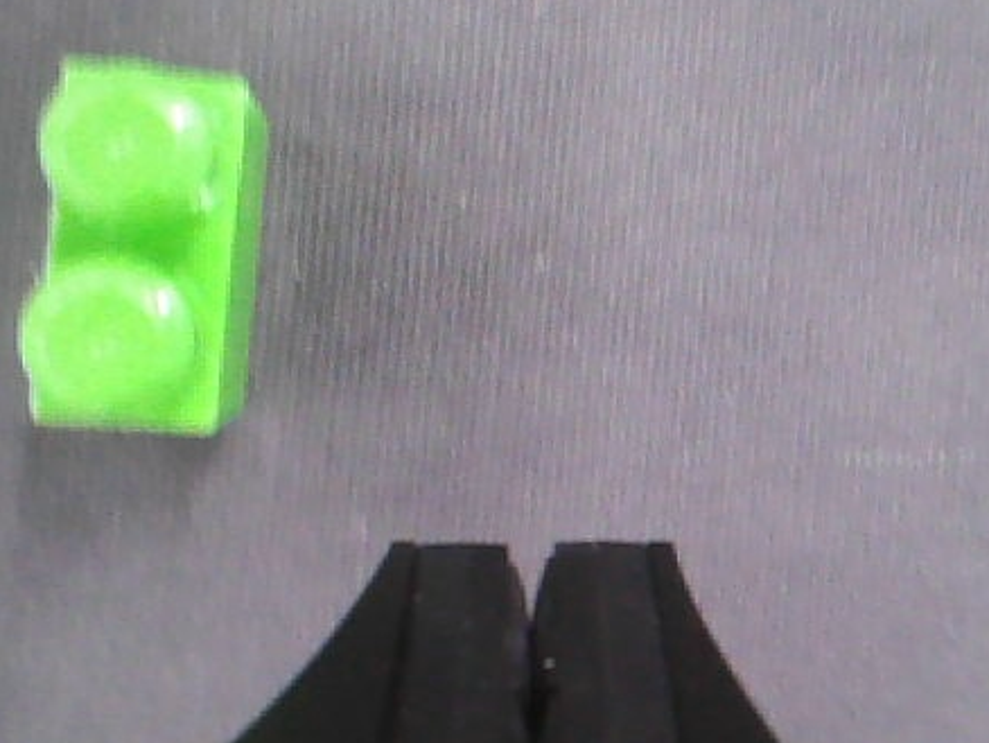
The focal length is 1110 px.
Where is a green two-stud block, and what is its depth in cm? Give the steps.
Position in the image: (143, 249)
Opposite edges: (126, 429), (161, 67)
Size in pixels = sqrt((161 - 126)^2 + (429 - 67)^2) = 364 px
Real size: about 6.2 cm
Depth = focal length * real size / size in pixels = 1110 * 6.2 / 364 = 18.9 cm
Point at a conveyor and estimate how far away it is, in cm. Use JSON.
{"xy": [832, 147], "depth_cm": 24.3}
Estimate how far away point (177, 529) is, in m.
0.23
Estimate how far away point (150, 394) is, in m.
0.19
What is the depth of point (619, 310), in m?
0.24
